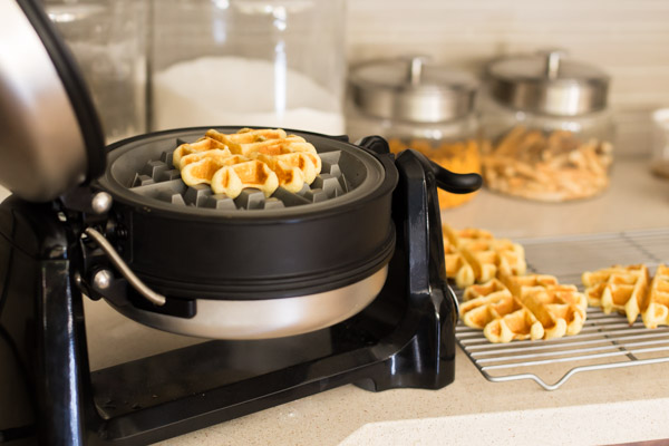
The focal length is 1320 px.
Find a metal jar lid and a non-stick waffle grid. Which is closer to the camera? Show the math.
Metal jar lid: at (411, 90), depth ~ 151.7 cm
Non-stick waffle grid: at (248, 200), depth ~ 100.0 cm
Compare the depths: 100.0 < 151.7
Closer: non-stick waffle grid
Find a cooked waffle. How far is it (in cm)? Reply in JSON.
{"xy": [249, 161], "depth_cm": 103.6}
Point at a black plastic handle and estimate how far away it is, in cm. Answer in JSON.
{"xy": [430, 166], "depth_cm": 110.7}
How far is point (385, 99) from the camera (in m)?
1.532
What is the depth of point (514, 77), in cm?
159.6
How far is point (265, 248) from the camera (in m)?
0.961
